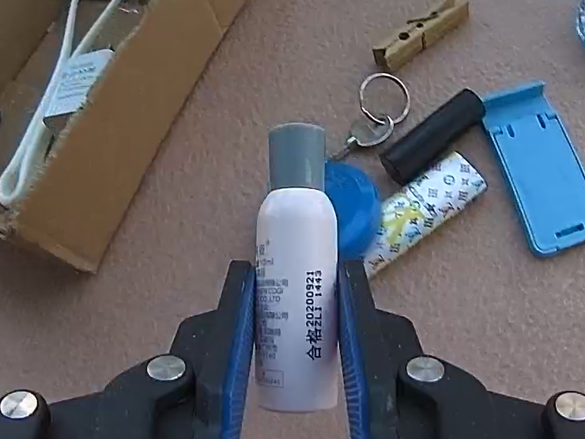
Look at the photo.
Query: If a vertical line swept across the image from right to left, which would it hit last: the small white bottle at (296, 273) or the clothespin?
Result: The small white bottle
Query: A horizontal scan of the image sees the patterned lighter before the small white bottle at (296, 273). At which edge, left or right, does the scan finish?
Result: Left
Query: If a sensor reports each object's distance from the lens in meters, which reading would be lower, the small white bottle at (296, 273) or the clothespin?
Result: The small white bottle
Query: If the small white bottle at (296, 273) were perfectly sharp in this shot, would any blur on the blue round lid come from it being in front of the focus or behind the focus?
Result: Behind the focus
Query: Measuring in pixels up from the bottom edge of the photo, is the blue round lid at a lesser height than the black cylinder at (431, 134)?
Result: Yes
